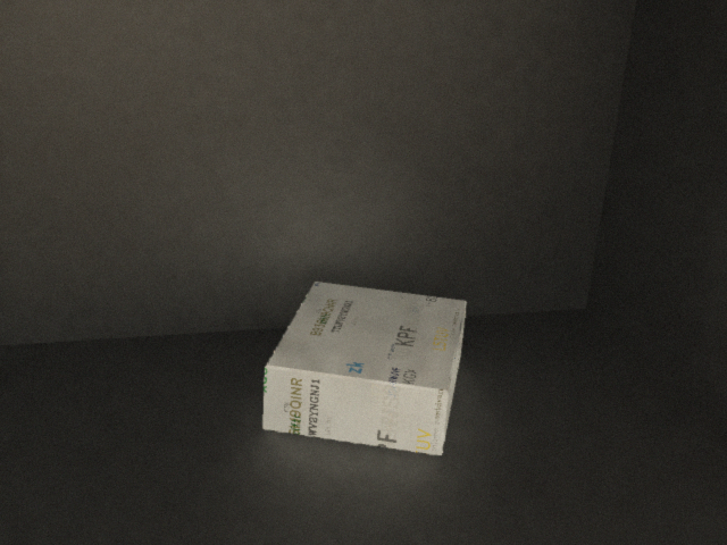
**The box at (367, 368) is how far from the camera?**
15.0 inches

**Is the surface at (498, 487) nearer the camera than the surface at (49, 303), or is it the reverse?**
the surface at (498, 487)

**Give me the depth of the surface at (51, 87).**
15.9 inches

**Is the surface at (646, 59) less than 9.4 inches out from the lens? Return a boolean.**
false

